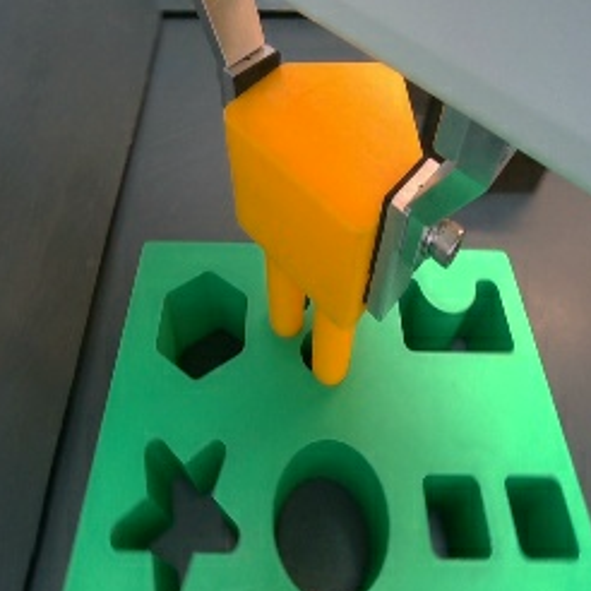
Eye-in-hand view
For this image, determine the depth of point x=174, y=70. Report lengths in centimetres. about 40.0cm
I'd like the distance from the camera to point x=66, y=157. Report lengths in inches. about 10.9in
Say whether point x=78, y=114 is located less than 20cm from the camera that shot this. no
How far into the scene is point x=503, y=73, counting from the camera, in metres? about 0.062m
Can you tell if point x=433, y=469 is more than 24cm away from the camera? no
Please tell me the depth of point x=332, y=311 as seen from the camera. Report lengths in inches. about 5.4in
